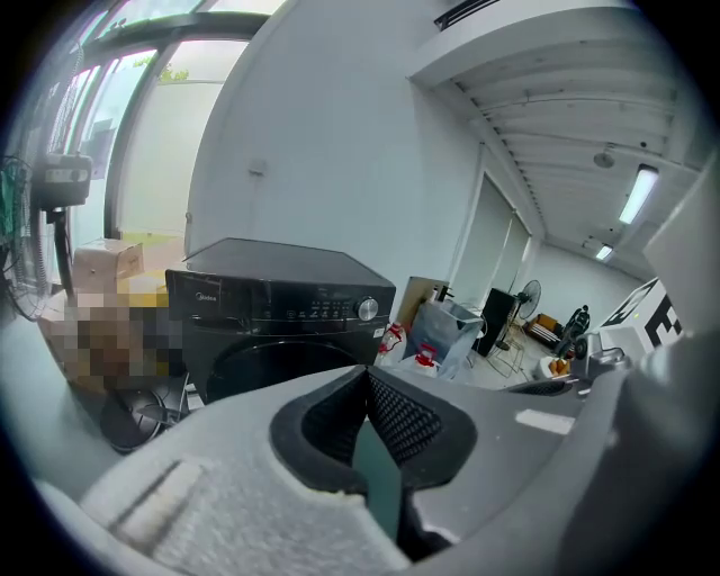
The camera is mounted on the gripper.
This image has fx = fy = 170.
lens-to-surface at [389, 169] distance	109.1 cm
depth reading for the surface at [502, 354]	235.3 cm
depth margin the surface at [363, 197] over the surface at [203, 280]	81.8 cm
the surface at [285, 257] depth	54.0 cm
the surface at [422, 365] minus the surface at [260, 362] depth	49.4 cm
